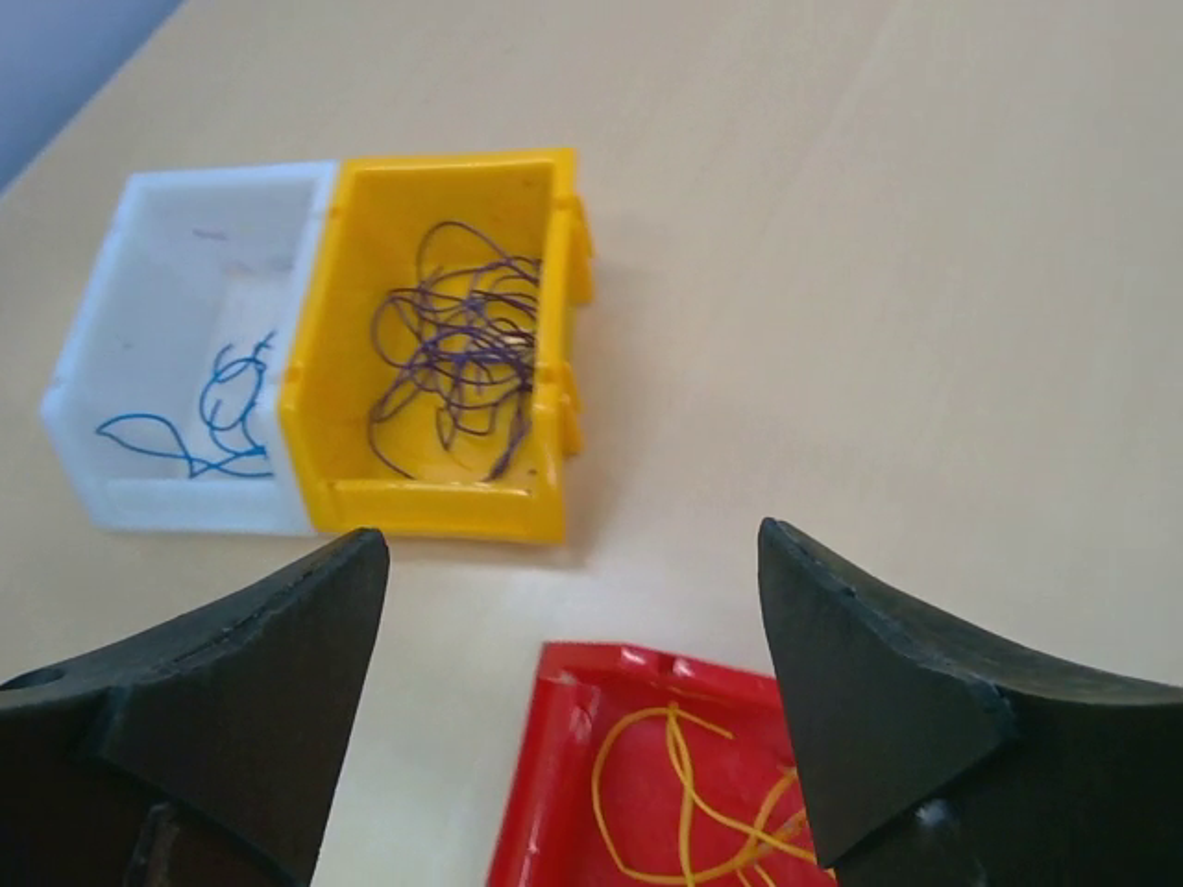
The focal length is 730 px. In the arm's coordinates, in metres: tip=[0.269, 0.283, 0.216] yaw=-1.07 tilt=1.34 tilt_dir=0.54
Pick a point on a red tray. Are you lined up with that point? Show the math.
Red tray: at (588, 684)
Where the gripper would land if lowered vertically: (636, 654)
Gap right in the image ≈ -0.023 m
Gap up in the image ≈ -0.005 m
Image right, in the arm's axes = (cos(yaw), sin(yaw)) = (cos(-1.07), sin(-1.07)) = (0.480, -0.877)
Image up, in the arm's axes = (-sin(yaw), cos(yaw)) = (0.877, 0.480)
Move = gap right * image right + gap up * image up = -0.023 * (0.480, -0.877) + (-0.005) * (0.877, 0.480) = (-0.015, 0.018) m
Goal = tip + move = (0.269, 0.283) + (-0.015, 0.018) = (0.254, 0.301) m
Length of the move = sqrt((-0.015)^2 + 0.018^2) = 0.023 m
Lined up (within 0.02 m)? 0.023 >= 0.02, so no
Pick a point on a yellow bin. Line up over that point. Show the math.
Yellow bin: at (514, 194)
Where the gripper would land if lowered vertically: (636, 654)
Gap right in the image ≈ -0.053 m
Gap up in the image ≈ 0.223 m
Image right, in the arm's axes = (cos(yaw), sin(yaw)) = (cos(-1.07), sin(-1.07)) = (0.480, -0.877)
Image up, in the arm's axes = (-sin(yaw), cos(yaw)) = (0.877, 0.480)
Move = gap right * image right + gap up * image up = -0.053 * (0.480, -0.877) + 0.223 * (0.877, 0.480) = (0.170, 0.154) m
Goal = tip + move = (0.269, 0.283) + (0.170, 0.154) = (0.439, 0.437) m
Length of the move = sqrt(0.170^2 + 0.154^2) = 0.229 m
Lined up before moving (within 0.02 m)? 0.229 >= 0.02, so no
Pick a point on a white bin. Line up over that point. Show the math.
White bin: at (204, 268)
Where the gripper would land if lowered vertically: (636, 654)
Gap right in the image ≈ -0.246 m
Gap up in the image ≈ 0.232 m
Image right, in the arm's axes = (cos(yaw), sin(yaw)) = (cos(-1.07), sin(-1.07)) = (0.480, -0.877)
Image up, in the arm's axes = (-sin(yaw), cos(yaw)) = (0.877, 0.480)
Move = gap right * image right + gap up * image up = -0.246 * (0.480, -0.877) + 0.232 * (0.877, 0.480) = (0.085, 0.327) m
Goal = tip + move = (0.269, 0.283) + (0.085, 0.327) = (0.354, 0.610) m
Length of the move = sqrt(0.085^2 + 0.327^2) = 0.338 m
Lined up before moving (within 0.02 m)? 0.338 >= 0.02, so no
